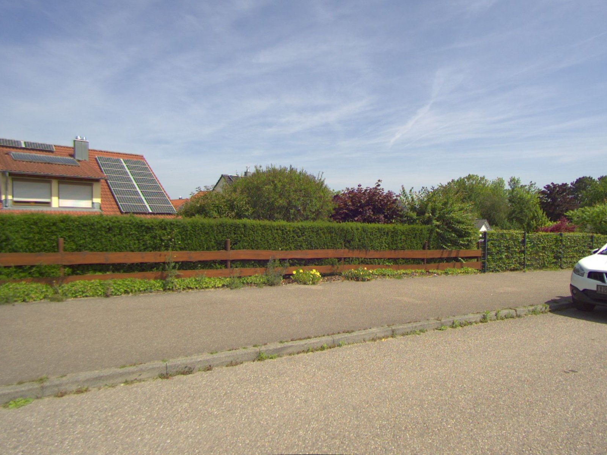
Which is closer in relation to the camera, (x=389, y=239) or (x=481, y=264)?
(x=389, y=239)

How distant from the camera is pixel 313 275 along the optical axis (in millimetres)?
8511

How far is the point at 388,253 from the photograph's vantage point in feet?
33.4

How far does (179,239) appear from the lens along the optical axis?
7.49 meters

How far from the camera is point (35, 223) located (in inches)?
250

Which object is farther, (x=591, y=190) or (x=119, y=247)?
(x=591, y=190)

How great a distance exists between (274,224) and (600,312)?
670 cm

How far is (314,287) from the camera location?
770 cm

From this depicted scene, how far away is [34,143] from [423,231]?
75.5ft

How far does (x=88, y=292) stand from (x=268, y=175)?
16.0ft

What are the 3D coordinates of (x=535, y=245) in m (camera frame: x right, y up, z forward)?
(8.61, -0.65, 13.59)

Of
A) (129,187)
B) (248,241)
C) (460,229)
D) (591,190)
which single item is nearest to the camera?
(248,241)

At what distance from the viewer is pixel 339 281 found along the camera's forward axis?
8.46m

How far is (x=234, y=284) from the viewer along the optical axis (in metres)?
7.68

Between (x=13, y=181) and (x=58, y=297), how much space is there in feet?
50.4

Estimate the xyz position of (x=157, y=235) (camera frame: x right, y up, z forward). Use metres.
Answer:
(-2.80, -0.15, 7.29)

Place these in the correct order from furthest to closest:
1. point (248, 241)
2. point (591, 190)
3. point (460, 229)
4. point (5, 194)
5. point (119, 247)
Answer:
point (591, 190) > point (5, 194) > point (460, 229) > point (248, 241) > point (119, 247)

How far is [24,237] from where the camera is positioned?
6301 millimetres

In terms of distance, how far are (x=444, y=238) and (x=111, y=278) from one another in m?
9.20

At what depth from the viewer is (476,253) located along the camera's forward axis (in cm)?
1194

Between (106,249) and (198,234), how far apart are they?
1647mm

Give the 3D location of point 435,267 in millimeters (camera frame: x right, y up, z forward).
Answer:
(3964, -1135, 11038)

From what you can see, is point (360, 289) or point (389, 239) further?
point (389, 239)
